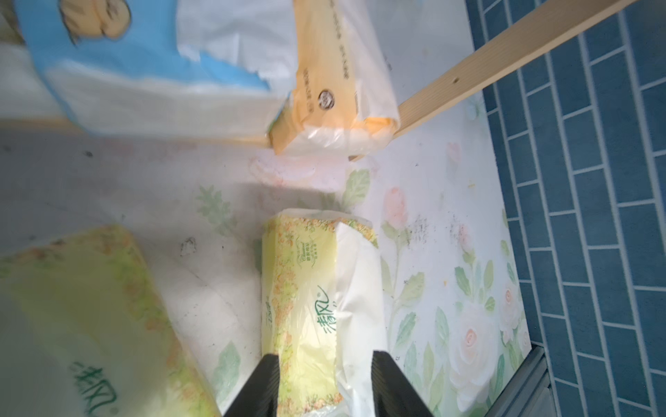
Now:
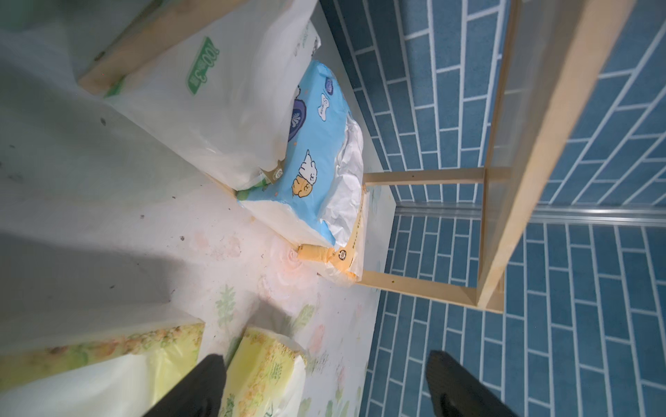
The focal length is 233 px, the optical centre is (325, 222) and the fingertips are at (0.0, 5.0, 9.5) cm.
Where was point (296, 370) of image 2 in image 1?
[344, 242]
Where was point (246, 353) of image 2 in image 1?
[268, 249]
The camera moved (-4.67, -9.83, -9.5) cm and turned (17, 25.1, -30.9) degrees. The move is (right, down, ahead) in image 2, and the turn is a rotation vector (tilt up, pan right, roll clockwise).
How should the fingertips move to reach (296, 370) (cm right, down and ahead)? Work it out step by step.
Match in image 1: (344, 242)
Lens distortion: small
Corrected for the turn = (344, 242) rotated by (-17, -25.1, 30.9) degrees = (204, 296)
Disparity in x = 204 - 296 = -92 px
Pixels from centre = 204 - 325 = -121 px
Depth = (focal length · move right - pixels from centre · move ahead) / disparity = (233 · (-4.67) - (-121) · (-9.5)) / (-92) = (-1088.11 - 1149.5) / (-92) = -2237.61 / (-92) = 24.3 cm
Right of the camera ≈ -3.1 cm
Down from the camera ≈ 14.3 cm
Offset = (right, down, depth) - fingertips = (-3.1, 14.3, 24.3) - (0.0, 5.0, 9.5) = (-3.1, 9.3, 14.8) cm
Would closing now pinch that exact spot? no
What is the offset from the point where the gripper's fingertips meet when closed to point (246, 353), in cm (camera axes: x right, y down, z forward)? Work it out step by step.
Match in image 1: (268, 249)
Lens distortion: small
Corrected for the turn = (268, 249) rotated by (-17, -25.1, 30.9) degrees = (102, 259)
Disparity in x = 102 - 246 = -144 px
Pixels from centre = 102 - 325 = -223 px
Depth = (focal length · move right - pixels from centre · move ahead) / disparity = (233 · (-4.67) - (-223) · (-9.5)) / (-144) = (-1088.11 - 2118.5) / (-144) = -3206.61 / (-144) = 22.3 cm
Right of the camera ≈ -7.5 cm
Down from the camera ≈ 11.6 cm
Offset = (right, down, depth) - fingertips = (-7.5, 11.6, 22.3) - (0.0, 5.0, 9.5) = (-7.5, 6.6, 12.8) cm
Would closing now pinch that exact spot? no
